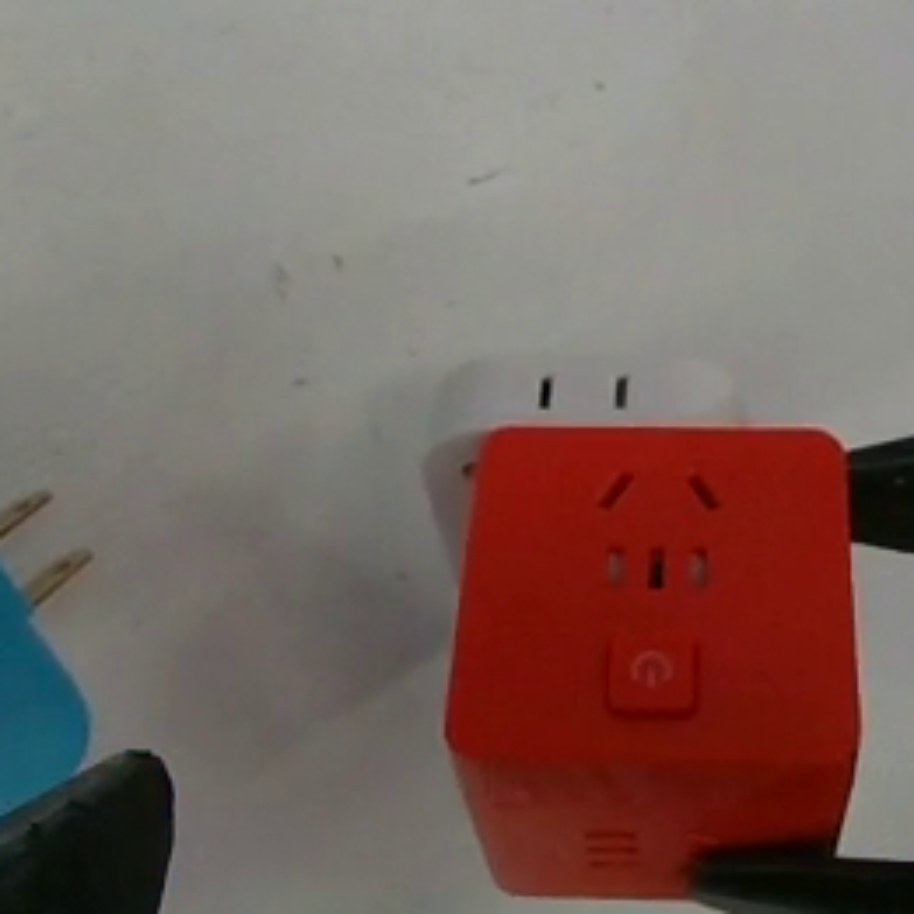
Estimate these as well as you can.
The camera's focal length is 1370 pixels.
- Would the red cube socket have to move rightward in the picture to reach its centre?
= no
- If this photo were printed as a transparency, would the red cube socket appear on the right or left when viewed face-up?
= right
